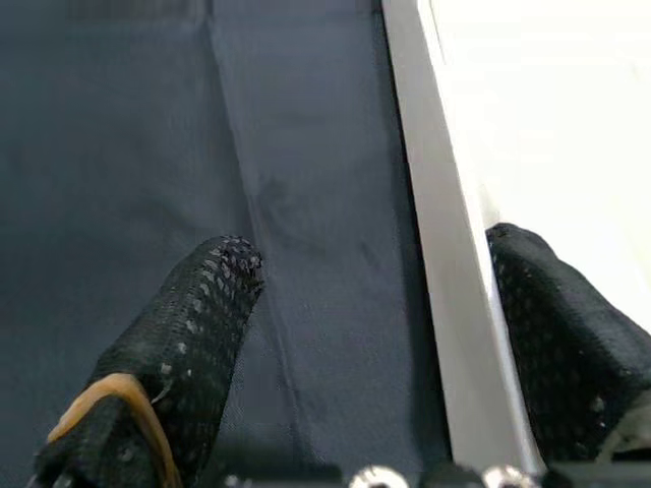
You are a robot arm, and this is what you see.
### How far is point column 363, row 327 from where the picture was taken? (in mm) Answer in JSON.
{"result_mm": 138}

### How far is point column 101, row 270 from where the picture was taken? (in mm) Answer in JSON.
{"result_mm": 139}

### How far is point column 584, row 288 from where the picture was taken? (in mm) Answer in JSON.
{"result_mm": 69}

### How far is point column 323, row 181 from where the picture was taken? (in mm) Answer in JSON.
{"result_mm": 166}

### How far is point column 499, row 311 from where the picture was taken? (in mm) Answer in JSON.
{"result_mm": 82}

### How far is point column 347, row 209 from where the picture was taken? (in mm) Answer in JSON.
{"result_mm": 160}

